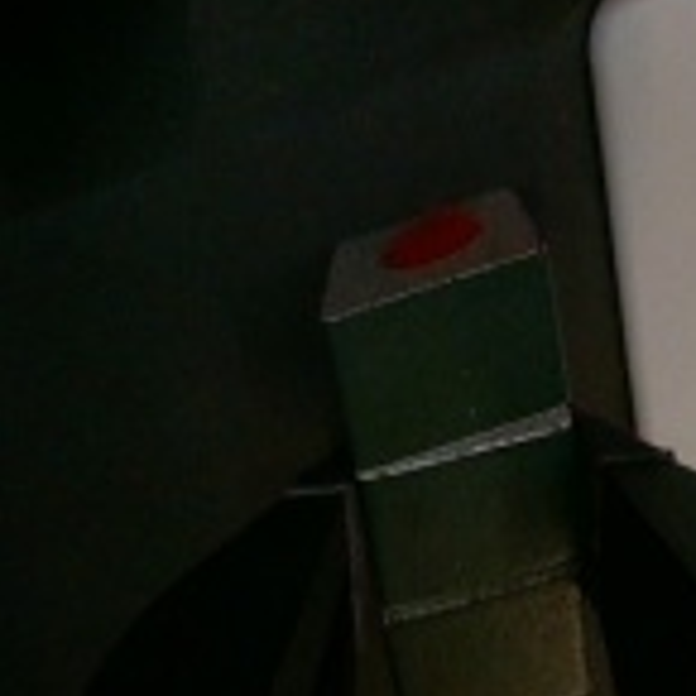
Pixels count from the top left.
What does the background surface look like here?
A dark, plain surface
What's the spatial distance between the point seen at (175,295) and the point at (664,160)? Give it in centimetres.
The point seen at (175,295) and the point at (664,160) are 9.1 centimetres apart.
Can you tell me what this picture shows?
In a dim scene, dark gripper jaws are around a stack of greenish blocks whose pale top face has a red dot, with a pale object at the right edge.
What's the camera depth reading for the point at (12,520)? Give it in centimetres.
The point at (12,520) sits 16.4 centimetres from the camera.
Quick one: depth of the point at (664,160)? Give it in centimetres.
The point at (664,160) appears at a camera distance of 12.7 centimetres.
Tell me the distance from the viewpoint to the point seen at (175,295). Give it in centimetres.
The point seen at (175,295) appears at a camera distance of 14.6 centimetres.
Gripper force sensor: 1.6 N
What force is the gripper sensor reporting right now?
The gripper force sensor reads 1.6 N.
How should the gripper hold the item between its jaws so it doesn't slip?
Grip firmly by opposite sides
